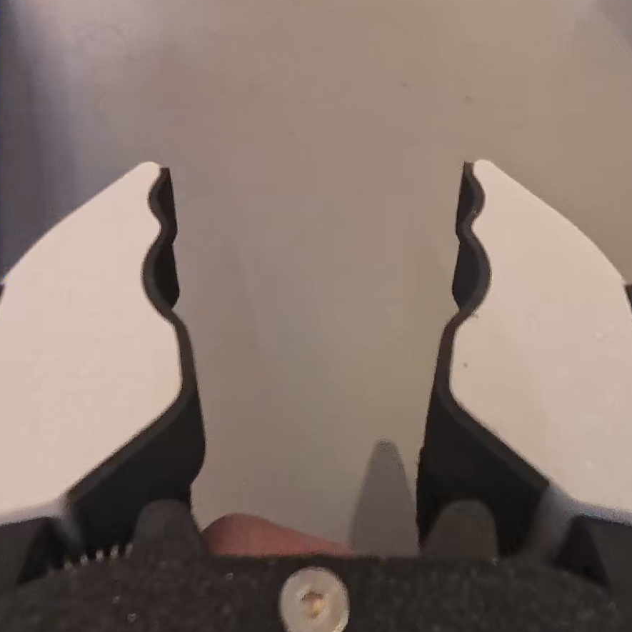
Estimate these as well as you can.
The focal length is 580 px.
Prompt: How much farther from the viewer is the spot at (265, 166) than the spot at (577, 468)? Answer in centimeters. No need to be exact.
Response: 18

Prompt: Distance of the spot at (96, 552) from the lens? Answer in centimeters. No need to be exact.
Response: 7

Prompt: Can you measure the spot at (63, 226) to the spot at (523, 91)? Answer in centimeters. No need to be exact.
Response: 25

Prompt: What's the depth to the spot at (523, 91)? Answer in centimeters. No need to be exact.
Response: 28

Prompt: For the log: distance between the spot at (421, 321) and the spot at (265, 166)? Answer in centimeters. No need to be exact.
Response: 10

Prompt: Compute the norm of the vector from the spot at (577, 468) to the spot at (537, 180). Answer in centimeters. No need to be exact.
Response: 21

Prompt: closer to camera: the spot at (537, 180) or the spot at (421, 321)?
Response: spot at (421, 321)

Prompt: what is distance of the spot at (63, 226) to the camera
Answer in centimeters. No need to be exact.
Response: 10

